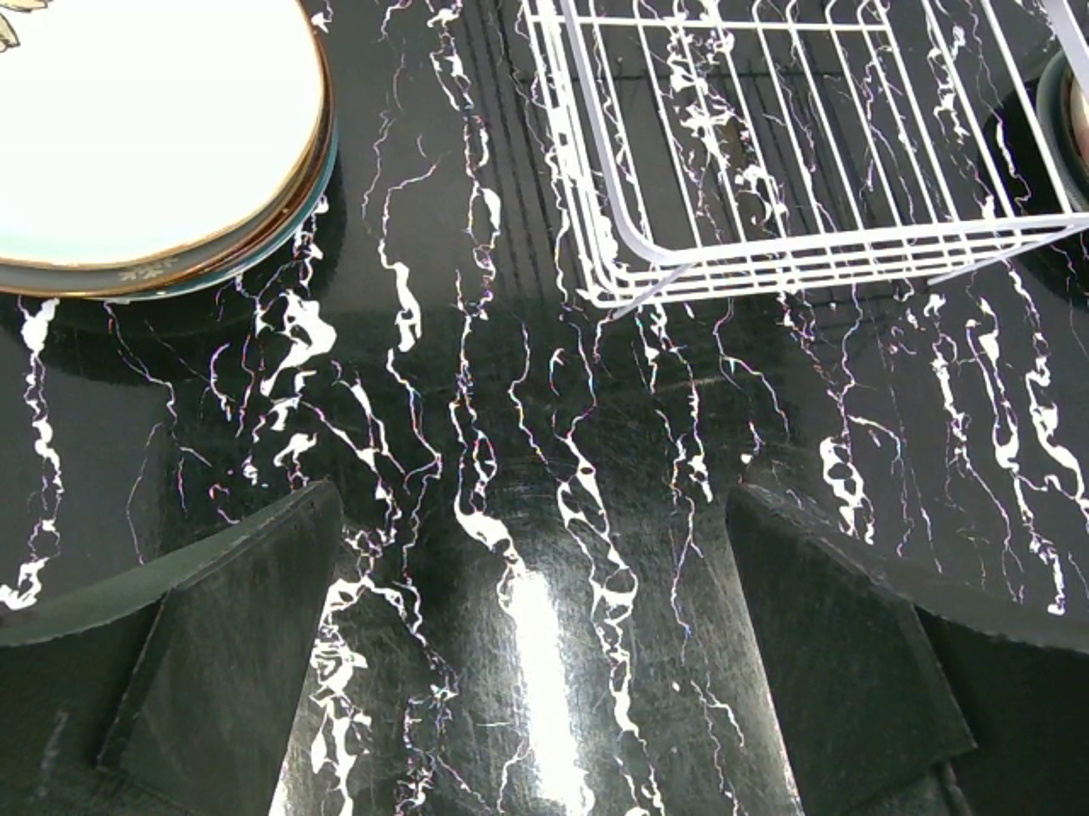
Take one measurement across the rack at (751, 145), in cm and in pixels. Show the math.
Physical size ≈ 32.7 cm
Edges: (550, 156), (1055, 156)
Size in pixels = 1055 - 550 = 505 px
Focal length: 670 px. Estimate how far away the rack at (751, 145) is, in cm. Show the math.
Distance from the camera = focal length × physical size / size in pixels = 670 × 32.7 / 505 = 43.4 cm
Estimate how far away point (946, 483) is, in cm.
41.2
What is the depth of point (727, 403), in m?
0.393
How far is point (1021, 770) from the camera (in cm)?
6.3
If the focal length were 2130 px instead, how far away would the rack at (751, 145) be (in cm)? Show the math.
Distance from the camera = focal length × physical size / size in pixels = 2130 × 32.7 / 505 = 137.9 cm
